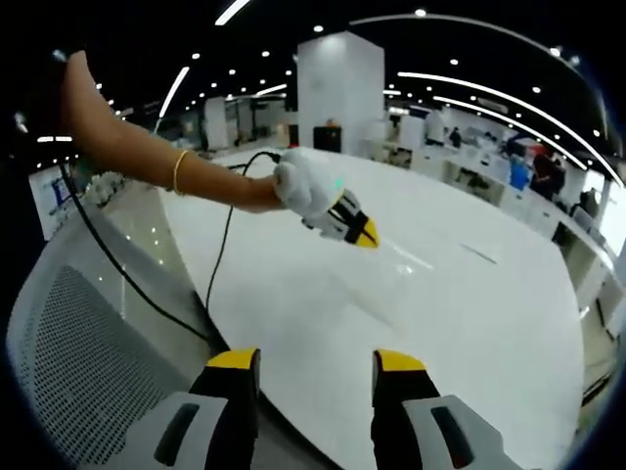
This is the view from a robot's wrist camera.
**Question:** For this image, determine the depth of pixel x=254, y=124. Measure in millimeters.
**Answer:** 3893 mm.

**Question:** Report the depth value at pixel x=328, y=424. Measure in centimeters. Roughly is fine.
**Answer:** 18 cm.

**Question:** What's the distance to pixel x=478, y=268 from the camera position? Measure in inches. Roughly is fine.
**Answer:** 16 in.

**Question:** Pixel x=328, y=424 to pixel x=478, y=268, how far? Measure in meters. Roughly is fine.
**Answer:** 0.48 m.

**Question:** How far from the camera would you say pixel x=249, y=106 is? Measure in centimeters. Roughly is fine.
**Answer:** 359 cm.

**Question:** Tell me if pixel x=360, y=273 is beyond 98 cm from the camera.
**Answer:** No.

